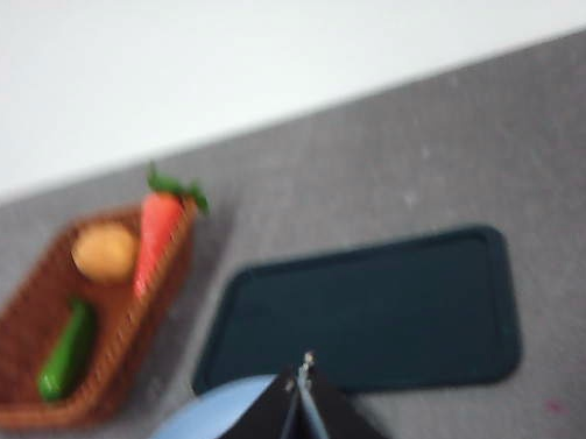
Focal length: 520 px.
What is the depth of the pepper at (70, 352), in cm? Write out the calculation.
True size ≈ 3.2 cm
Edges: (55, 346), (87, 360)
Apparent size = √((87 - 55)² + (360 - 346)²) = 35 px
Distance = focal length × true size / apparent size = 520 × 3.2 / 35 = 47.5 cm
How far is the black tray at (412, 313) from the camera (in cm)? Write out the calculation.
True size ≈ 26.4 cm
Edges: (213, 329), (513, 301)
Apparent size = √((513 - 213)² + (329 - 301)²) = 301 px
Distance = focal length × true size / apparent size = 520 × 26.4 / 301 = 45.6 cm
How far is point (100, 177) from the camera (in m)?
0.875
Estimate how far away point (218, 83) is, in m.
0.750
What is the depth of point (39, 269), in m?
0.575
